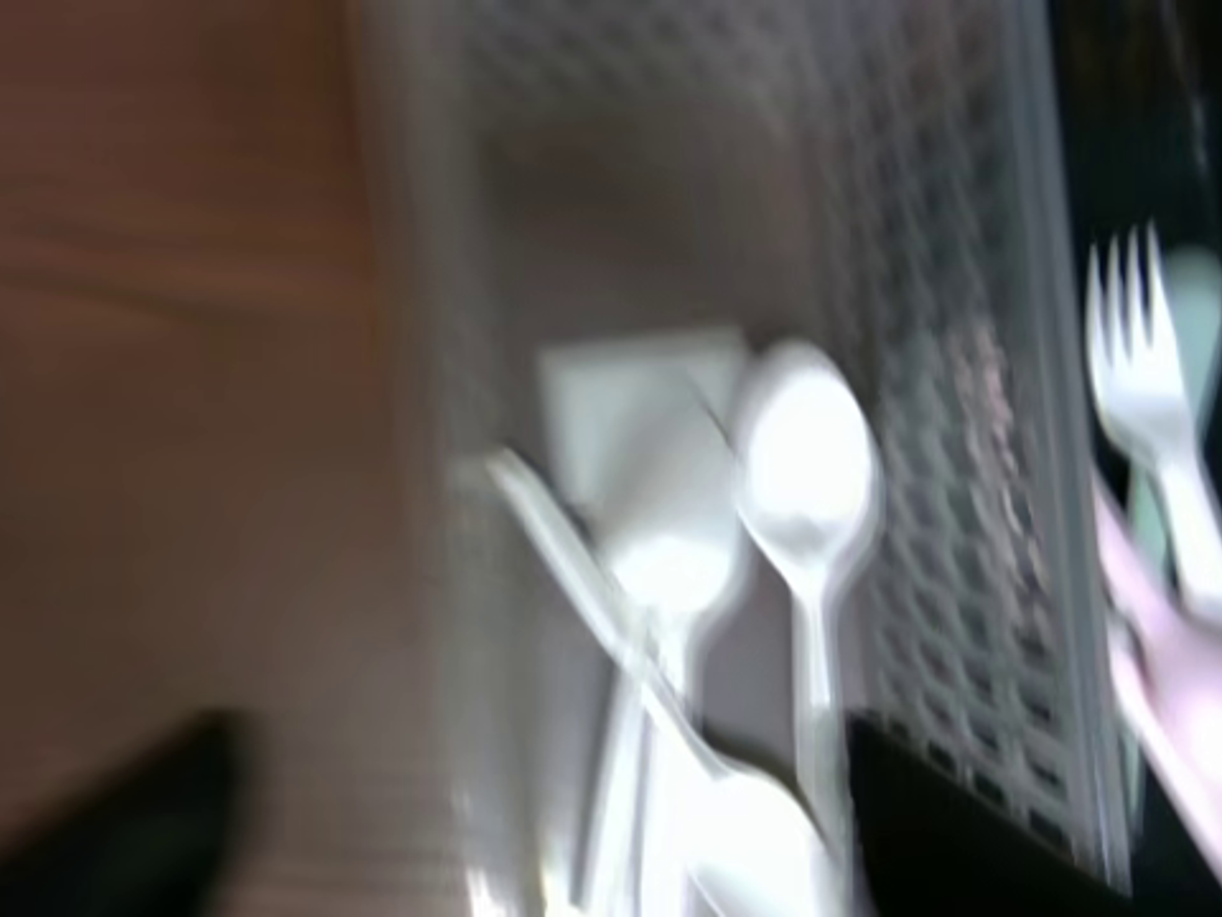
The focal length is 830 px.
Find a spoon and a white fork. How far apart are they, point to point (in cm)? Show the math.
Spoon: at (805, 444), depth ≈ 22.8 cm
White fork: at (1139, 385), depth ≈ 24.2 cm
Difference in the image plane ≈ 10.5 cm
Depth difference = 24.2 - 22.8 = 1.4 cm
Total distance = √(difference in the image plane² + depth difference²) = √(10.5² + 1.4²) = 10.6 cm
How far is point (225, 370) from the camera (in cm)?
24.7
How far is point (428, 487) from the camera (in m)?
0.249
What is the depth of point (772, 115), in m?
0.250
